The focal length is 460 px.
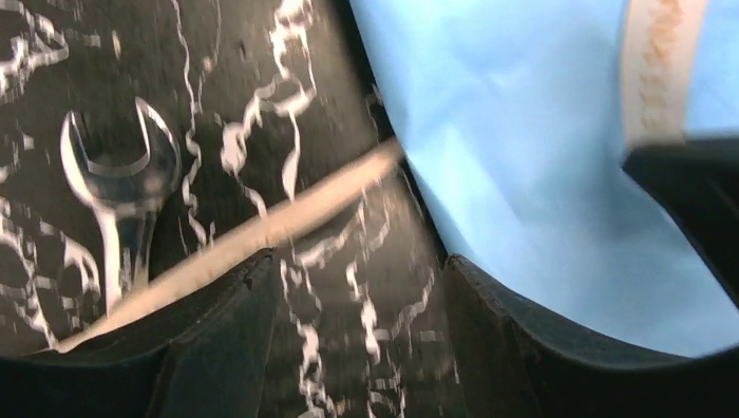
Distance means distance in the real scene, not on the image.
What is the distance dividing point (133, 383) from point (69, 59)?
18.1 cm

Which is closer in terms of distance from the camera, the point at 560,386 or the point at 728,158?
the point at 560,386

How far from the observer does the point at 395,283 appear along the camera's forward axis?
24.2 cm

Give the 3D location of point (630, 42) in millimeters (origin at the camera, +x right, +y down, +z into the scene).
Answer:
(106, -67, 184)

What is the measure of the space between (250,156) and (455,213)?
0.097 meters

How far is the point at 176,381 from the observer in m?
0.070

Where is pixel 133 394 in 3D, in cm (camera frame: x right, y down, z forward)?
(-3.0, 2.4, 5.7)

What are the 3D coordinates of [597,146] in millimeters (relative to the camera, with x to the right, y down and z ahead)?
(99, -27, 198)

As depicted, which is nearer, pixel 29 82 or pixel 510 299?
pixel 510 299

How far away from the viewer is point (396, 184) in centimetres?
22.8

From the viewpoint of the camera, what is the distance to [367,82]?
21.3cm

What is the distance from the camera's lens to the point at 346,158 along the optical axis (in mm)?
220

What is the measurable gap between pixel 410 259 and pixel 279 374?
0.092 metres

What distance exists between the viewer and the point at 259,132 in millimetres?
209

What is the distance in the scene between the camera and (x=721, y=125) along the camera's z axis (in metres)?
0.205

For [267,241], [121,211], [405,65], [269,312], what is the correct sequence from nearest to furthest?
[269,312] → [405,65] → [121,211] → [267,241]

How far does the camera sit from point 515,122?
0.624 ft

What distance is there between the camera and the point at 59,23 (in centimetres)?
18.3

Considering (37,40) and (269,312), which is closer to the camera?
(269,312)

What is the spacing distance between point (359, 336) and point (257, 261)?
0.423 ft

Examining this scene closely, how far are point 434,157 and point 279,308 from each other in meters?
0.110

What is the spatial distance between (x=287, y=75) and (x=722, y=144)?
0.558 ft

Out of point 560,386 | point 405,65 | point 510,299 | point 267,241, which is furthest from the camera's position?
point 267,241
